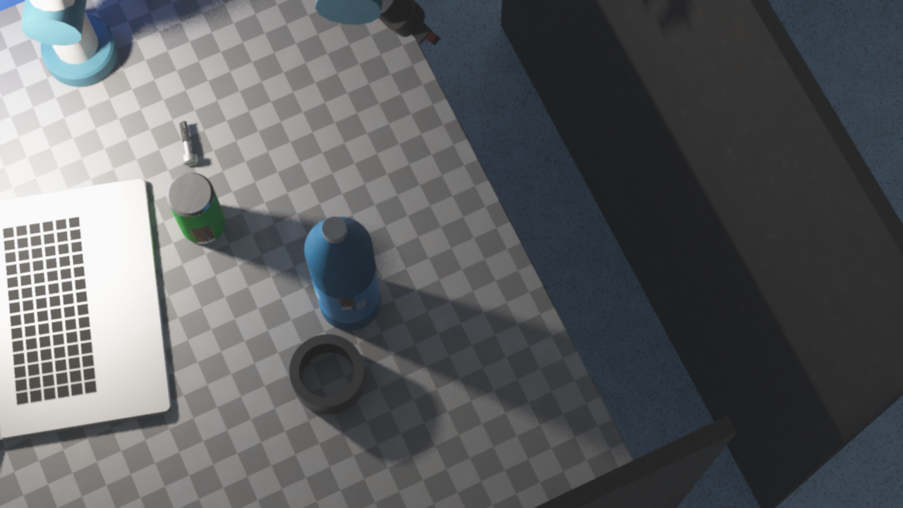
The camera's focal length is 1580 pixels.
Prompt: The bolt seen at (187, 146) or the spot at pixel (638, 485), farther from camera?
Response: The bolt seen at (187, 146).

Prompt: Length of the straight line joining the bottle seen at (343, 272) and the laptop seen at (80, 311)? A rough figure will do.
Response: 0.5 meters.

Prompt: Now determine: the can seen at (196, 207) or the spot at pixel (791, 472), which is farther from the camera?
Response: The spot at pixel (791, 472).

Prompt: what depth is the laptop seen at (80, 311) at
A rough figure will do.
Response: 2.2 meters.

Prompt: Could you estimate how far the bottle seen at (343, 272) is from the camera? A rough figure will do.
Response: 2.0 meters.

